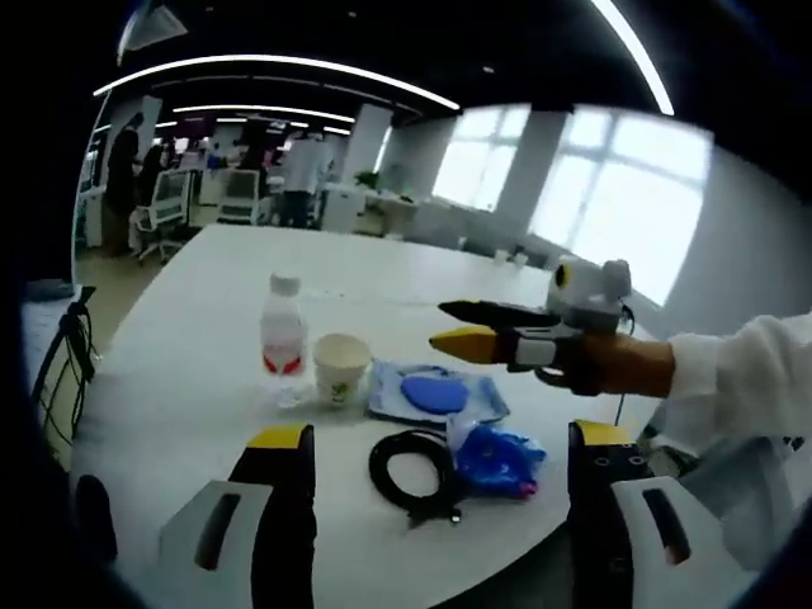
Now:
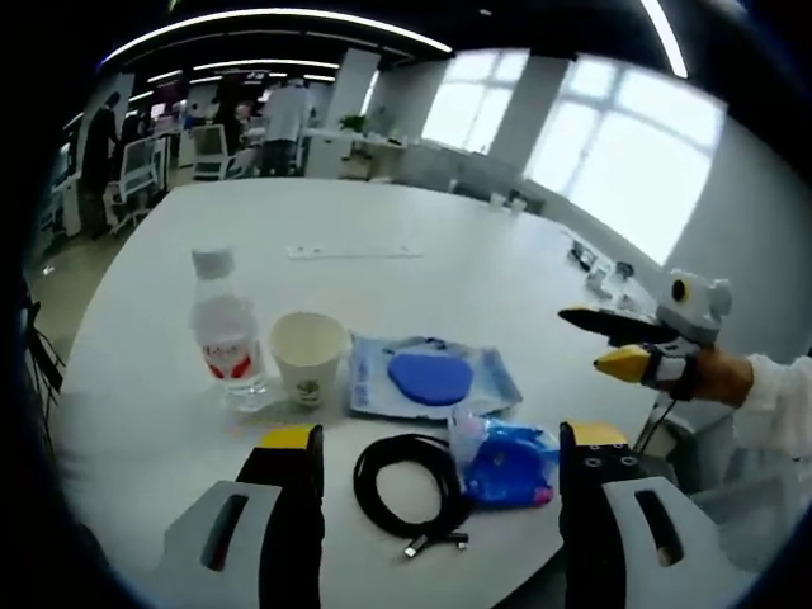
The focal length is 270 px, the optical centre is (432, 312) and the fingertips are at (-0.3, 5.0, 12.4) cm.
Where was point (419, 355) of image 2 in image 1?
[425, 378]
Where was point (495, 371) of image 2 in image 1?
[488, 392]
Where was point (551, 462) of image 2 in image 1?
[536, 462]
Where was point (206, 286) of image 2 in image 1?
[276, 299]
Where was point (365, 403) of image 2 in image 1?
[381, 407]
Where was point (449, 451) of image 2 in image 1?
[447, 447]
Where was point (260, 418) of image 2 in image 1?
[293, 412]
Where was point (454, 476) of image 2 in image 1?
[451, 466]
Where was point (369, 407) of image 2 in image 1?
[384, 410]
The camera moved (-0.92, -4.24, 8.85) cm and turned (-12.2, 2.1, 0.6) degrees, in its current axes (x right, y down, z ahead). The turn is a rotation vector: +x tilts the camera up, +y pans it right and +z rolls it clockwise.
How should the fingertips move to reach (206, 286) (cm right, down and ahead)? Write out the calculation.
Same point in image 1: (276, 299)
Lens distortion: too large to triangulate
Estimated depth ≈ 13.2 cm
Right of the camera ≈ -15.1 cm
Down from the camera ≈ -1.8 cm
Offset = (right, down, depth) - fingertips = (-15.1, -1.8, 13.2) - (-0.3, 5.0, 12.4) = (-14.8, -6.8, 0.8) cm
Is that point where the fingertips would close? no
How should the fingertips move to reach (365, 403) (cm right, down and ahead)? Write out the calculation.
Same point in image 1: (381, 407)
Lens distortion: small
With the camera's turn undone = (381, 407) rotated by (12.2, -2.1, -0.6) degrees = (374, 347)
Disparity in y = 347 - 403 = -56 px
Pixels from centre = 347 - 312 = 35 px
Depth = (focal length × move down - pixels from centre × move ahead) / disparity = (270 × (-4.24) - 35 × 8.85) / (-56) = (-1144.8 - 309.75) / (-56) = -1454.55 / (-56) = 26.0 cm
Right of the camera ≈ -6.9 cm
Down from the camera ≈ 9.3 cm
Offset = (right, down, depth) - fingertips = (-6.9, 9.3, 26.0) - (-0.3, 5.0, 12.4) = (-6.6, 4.3, 13.6) cm
Is that point where the fingertips would close? no
